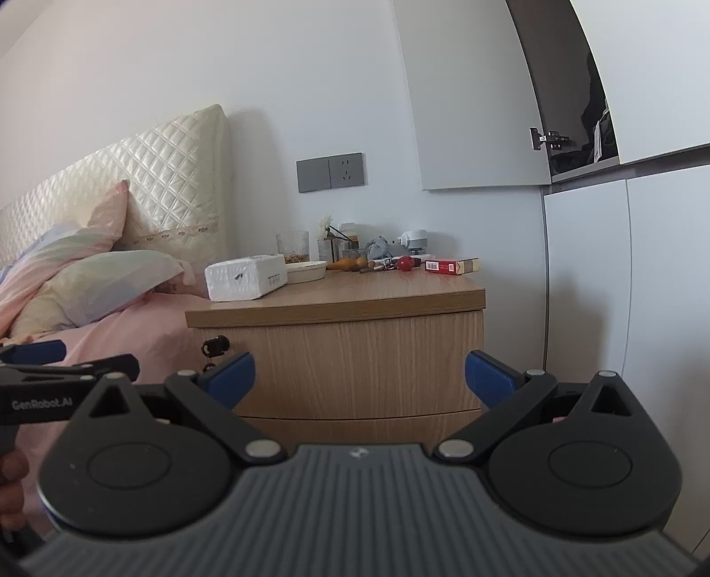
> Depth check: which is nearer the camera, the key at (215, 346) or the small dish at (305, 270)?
The key.
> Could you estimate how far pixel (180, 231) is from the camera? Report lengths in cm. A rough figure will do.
72 centimeters.
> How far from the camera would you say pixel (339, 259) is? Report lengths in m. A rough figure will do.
0.79 meters.
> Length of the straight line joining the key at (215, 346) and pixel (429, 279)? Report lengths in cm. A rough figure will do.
32 centimeters.
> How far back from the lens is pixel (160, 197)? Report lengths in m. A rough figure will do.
0.72 meters.
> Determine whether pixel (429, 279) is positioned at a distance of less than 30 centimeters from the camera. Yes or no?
No.
